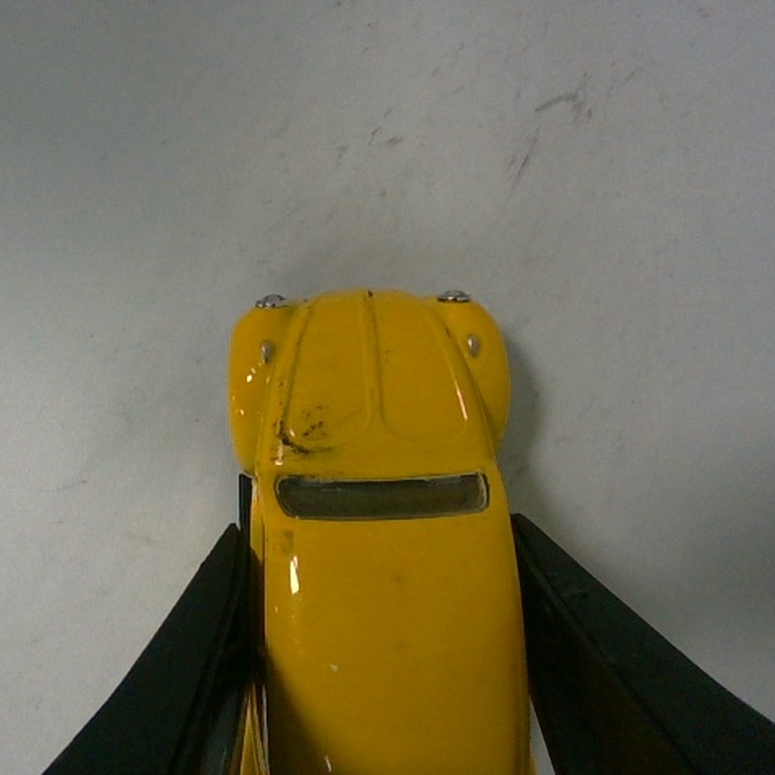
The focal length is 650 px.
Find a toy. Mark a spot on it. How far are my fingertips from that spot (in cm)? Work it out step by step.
Where the fingertips would meet: at (346, 539), depth ≈ 10.0 cm
Toy: at (373, 485), depth ≈ 8.9 cm
Forward = object depth − fingertip depth = 8.9 − 10.0 = -1.1 cm
Right of the fingertips ≈ 0.3 cm
Down from the fingertips ≈ -1.0 cm
Total distance = √(forward² + right² + down²) = √((-1.1)² + 0.3² + (-1.0)²) = 1.5 cm
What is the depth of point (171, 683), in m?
0.067
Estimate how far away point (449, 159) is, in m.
0.134
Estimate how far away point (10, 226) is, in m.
0.128
